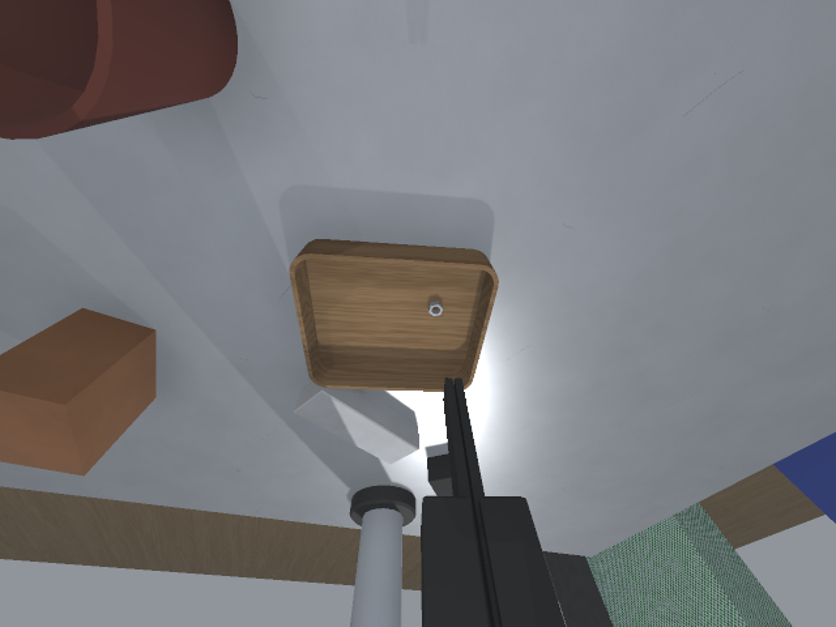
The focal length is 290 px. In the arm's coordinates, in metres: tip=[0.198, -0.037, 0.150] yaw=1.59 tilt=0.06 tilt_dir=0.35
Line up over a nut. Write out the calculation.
Nut: at (435, 305)
Spot straight below the gripper: (436, 287)
Gap right in the image ≈ 0.000 m
Gap up in the image ≈ -0.012 m
Image right, in the arm's axes = (cos(yaw), sin(yaw)) = (cos(1.59), sin(1.59)) = (-0.019, 1.000)
Image up, in the arm's axes = (-sin(yaw), cos(yaw)) = (-1.000, -0.019)
Move = gap right * image right + gap up * image up = 0.000 * (-0.019, 1.000) + (-0.012) * (-1.000, -0.019) = (0.012, 0.000) m
Target = tip + move = (0.198, -0.037) + (0.012, 0.000) = (0.210, -0.037) m
Distance to move = sqrt(0.012^2 + 0.000^2) = 0.012 m
Lined up before moving (within 0.02 m)? 0.012 < 0.02, so yes
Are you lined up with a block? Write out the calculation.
Block: at (75, 391)
Spot straight below the gripper: (436, 287)
Gap right in the image ≈ -0.224 m
Gap up in the image ≈ -0.040 m
Image right, in the arm's axes = (cos(yaw), sin(yaw)) = (cos(1.59), sin(1.59)) = (-0.019, 1.000)
Image up, in the arm's axes = (-sin(yaw), cos(yaw)) = (-1.000, -0.019)
Move = gap right * image right + gap up * image up = -0.224 * (-0.019, 1.000) + (-0.040) * (-1.000, -0.019) = (0.044, -0.223) m
Target = tip + move = (0.198, -0.037) + (0.044, -0.223) = (0.242, -0.260) m
Distance to move = sqrt(0.044^2 + (-0.223)^2) = 0.227 m
Lined up (within 0.02 m)? 0.227 >= 0.02, so no
